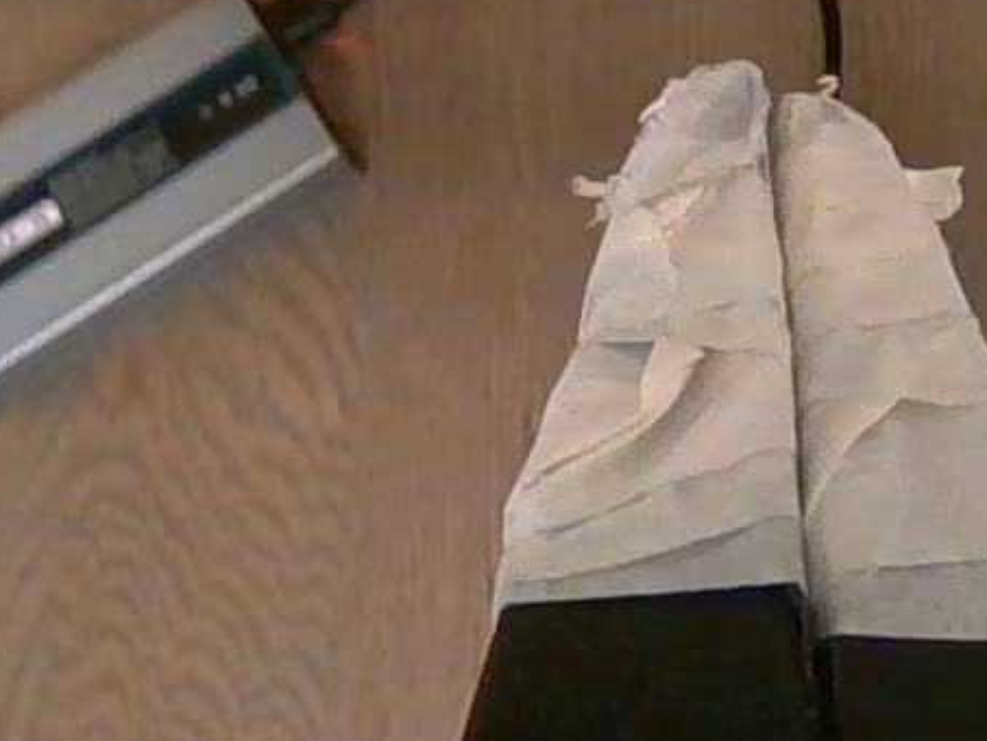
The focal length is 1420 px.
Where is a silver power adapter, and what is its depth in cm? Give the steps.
Position in the image: (59, 219)
Opposite edges: (28, 107), (143, 295)
Size in pixels = √((143 - 28)² + (295 - 107)²) = 220 px
Physical size ≈ 10.2 cm
Distance = focal length × physical size / size in pixels = 1420 × 10.2 / 220 = 65.8 cm
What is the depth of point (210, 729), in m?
0.641
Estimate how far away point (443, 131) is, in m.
0.685
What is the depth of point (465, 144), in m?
0.684
